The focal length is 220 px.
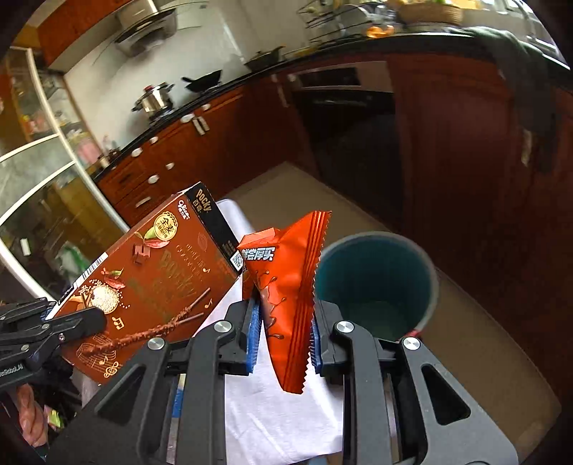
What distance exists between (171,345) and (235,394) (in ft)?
0.778

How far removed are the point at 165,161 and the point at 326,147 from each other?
102.7 centimetres

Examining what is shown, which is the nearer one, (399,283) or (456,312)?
(399,283)

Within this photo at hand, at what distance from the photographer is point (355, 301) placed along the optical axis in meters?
0.498

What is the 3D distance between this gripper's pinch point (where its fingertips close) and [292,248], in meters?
0.040

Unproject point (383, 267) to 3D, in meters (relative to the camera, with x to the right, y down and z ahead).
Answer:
(0.217, 0.078, 0.440)

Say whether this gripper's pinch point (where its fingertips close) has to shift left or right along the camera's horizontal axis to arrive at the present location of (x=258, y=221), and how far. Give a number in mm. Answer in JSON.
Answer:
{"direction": "left", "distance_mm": 150}

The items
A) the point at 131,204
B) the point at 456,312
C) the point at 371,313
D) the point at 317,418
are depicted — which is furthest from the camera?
the point at 131,204

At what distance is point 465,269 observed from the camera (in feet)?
1.611

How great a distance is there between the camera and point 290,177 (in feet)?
4.985

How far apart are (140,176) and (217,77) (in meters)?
0.920

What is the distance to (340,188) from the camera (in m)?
1.073

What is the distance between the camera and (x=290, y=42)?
1165 millimetres

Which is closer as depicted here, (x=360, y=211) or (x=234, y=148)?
(x=360, y=211)

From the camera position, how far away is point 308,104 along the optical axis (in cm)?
82.5

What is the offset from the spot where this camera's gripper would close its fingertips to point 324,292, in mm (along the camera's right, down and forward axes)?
(85, 93, 319)

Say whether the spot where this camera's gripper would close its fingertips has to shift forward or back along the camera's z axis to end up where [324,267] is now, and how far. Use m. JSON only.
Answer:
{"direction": "forward", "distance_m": 0.302}

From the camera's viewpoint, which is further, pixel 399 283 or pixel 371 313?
pixel 371 313

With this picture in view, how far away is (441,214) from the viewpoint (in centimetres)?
50.8

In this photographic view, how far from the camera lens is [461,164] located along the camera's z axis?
1.170ft

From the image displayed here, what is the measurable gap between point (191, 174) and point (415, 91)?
1391 millimetres

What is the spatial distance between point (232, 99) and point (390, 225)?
3.965 ft

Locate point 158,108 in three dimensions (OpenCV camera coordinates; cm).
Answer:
(-91.0, -89.0, 123.6)

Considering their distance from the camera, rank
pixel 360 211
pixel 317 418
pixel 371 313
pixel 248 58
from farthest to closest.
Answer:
1. pixel 248 58
2. pixel 360 211
3. pixel 371 313
4. pixel 317 418

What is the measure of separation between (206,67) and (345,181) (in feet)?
5.090

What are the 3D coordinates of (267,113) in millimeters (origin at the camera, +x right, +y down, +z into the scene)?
(-105, -775, 1313)

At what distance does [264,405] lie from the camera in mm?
207
